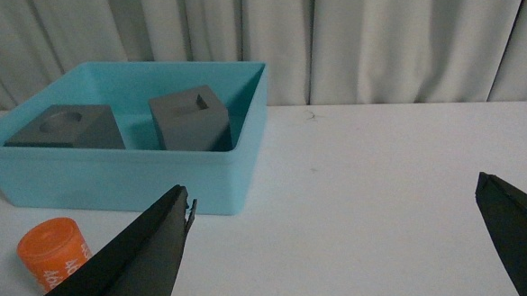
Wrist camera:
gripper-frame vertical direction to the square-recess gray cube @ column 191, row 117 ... down
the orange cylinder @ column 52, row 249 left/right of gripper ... left
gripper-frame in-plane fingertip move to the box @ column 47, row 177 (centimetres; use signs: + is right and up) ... (-29.4, -21.2)
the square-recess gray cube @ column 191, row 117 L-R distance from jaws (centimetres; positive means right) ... -13.8
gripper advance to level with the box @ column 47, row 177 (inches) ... 9.7
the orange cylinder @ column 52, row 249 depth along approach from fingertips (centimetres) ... 12.5
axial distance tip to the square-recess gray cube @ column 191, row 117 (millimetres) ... 329
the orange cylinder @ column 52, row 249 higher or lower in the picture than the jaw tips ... lower
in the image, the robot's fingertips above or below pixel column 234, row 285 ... above
